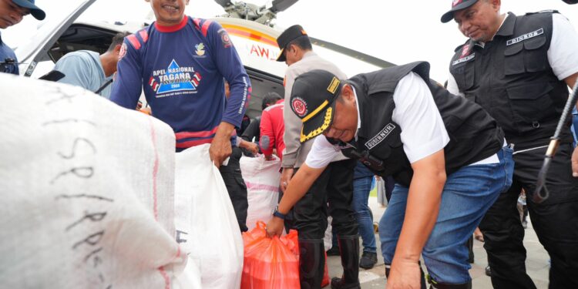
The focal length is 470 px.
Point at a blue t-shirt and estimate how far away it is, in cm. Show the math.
Location: (184, 77)
Opposite edges: (121, 48), (246, 108)
Apparent size = sqrt((246 - 121)**2 + (108 - 48)**2) = 139 px
Physical size ~ 52.2 cm
Depth = focal length * physical size / apparent size = 470 * 52.2 / 139 = 176.5 cm
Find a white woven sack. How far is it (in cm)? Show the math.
Location: (260, 187)
Opposite edges: (253, 227), (261, 155)
Apparent size = sqrt((261 - 253)**2 + (227 - 155)**2) = 72 px
Physical size ~ 39.8 cm
Depth = focal length * physical size / apparent size = 470 * 39.8 / 72 = 259.8 cm
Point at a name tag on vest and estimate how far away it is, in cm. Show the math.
Location: (525, 37)
Opposite edges: (505, 44), (543, 30)
Apparent size = sqrt((543 - 505)**2 + (44 - 30)**2) = 40 px
Physical size ~ 15.2 cm
Depth = focal length * physical size / apparent size = 470 * 15.2 / 40 = 178.6 cm
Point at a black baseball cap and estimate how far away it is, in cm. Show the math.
Location: (315, 101)
Opposite edges: (309, 139), (320, 70)
Apparent size = sqrt((320 - 309)**2 + (139 - 70)**2) = 70 px
Physical size ~ 21.4 cm
Depth = focal length * physical size / apparent size = 470 * 21.4 / 70 = 143.7 cm
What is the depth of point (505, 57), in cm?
183.4
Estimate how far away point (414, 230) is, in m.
1.23
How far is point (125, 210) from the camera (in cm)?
75.1
